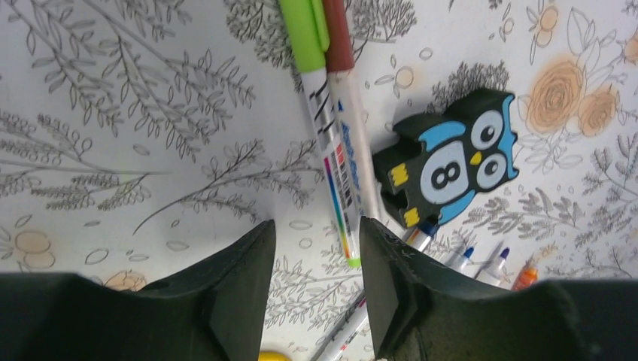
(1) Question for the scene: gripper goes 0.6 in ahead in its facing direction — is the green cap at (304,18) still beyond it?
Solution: yes
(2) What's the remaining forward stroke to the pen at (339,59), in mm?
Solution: 32
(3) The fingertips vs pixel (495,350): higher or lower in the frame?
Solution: higher
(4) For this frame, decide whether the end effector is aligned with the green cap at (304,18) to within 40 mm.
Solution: no
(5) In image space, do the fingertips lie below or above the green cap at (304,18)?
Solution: below
